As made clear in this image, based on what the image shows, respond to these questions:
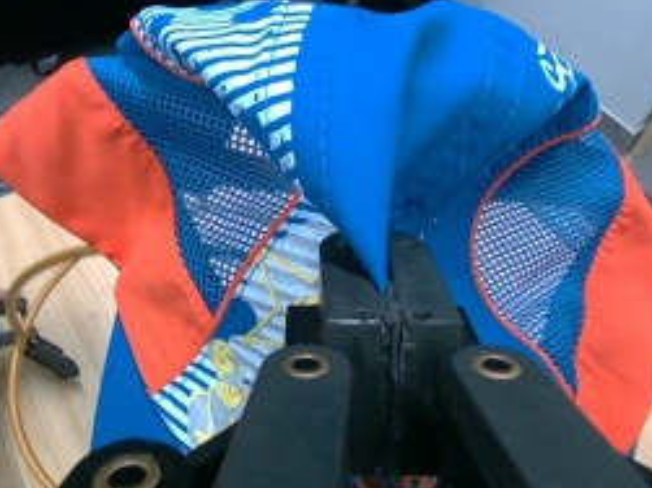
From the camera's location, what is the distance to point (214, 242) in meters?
0.146

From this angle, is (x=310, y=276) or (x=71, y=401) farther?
(x=71, y=401)

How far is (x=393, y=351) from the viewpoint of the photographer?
0.278 feet

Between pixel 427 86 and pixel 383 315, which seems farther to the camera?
pixel 427 86

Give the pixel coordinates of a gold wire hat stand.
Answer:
[32, 305]

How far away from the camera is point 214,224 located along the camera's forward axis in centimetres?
14.6

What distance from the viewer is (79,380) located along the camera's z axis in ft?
1.392

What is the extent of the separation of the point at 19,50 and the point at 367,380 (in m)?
1.650

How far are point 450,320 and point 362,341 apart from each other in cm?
1.3

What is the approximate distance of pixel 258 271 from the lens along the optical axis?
138 mm

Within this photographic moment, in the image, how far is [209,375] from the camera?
0.140 m

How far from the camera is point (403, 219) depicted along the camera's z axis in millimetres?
138

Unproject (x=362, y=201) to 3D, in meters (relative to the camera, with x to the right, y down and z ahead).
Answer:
(0.006, -0.008, 0.099)

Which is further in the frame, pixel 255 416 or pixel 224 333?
pixel 224 333

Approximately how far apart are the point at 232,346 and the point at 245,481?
8.7 cm

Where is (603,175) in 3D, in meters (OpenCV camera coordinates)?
(0.072, -0.018, 0.146)

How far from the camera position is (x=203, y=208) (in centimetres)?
14.7

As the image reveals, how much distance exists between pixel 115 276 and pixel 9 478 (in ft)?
0.556
